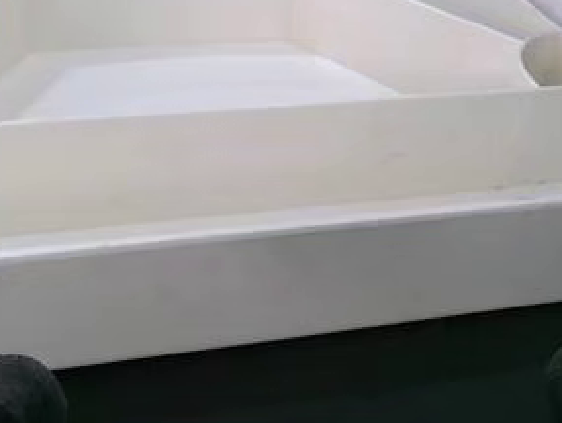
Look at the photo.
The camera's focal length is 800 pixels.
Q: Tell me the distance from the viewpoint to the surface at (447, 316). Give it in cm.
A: About 21.8 centimetres
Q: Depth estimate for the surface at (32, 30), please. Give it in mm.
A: About 300 millimetres
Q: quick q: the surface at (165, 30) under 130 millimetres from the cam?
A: No
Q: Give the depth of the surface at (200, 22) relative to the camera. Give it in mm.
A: About 317 millimetres
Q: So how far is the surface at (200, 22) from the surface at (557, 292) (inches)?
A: About 6.9 inches
